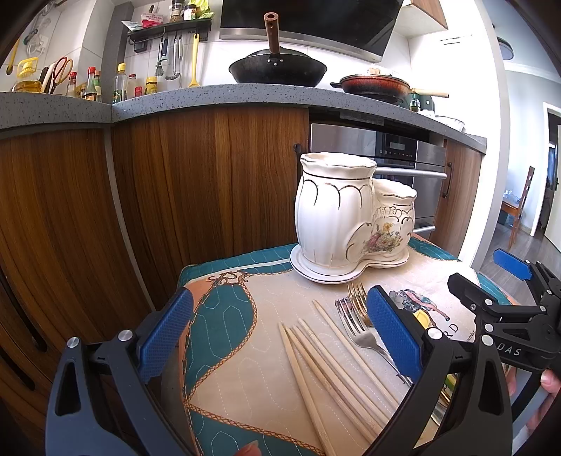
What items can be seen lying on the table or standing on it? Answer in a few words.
Chopsticks, forks, a white ceramic holder
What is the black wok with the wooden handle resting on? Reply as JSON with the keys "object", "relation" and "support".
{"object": "black wok", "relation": "on", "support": "grey countertop"}
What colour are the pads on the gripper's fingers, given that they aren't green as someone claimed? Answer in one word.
Blue
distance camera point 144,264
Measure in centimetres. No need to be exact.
approx. 49 centimetres
